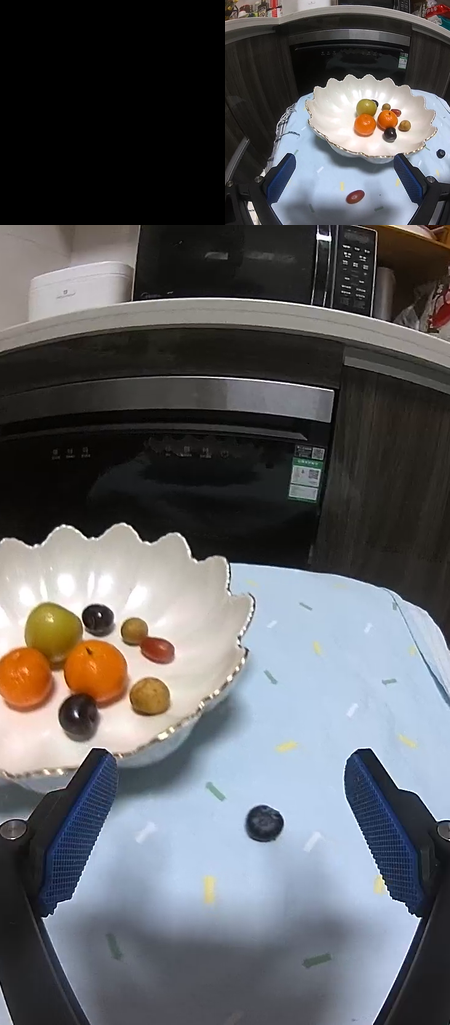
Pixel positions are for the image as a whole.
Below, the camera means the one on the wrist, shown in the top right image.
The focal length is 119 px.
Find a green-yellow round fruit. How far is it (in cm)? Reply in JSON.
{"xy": [366, 107], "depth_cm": 25.6}
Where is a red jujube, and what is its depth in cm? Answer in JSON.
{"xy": [355, 196], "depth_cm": 14.7}
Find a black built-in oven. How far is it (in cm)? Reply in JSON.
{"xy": [349, 60], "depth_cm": 50.9}
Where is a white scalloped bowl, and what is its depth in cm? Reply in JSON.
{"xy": [326, 104], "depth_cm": 28.9}
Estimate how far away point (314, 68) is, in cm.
54.6
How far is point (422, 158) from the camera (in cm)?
20.0
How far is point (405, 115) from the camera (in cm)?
28.5
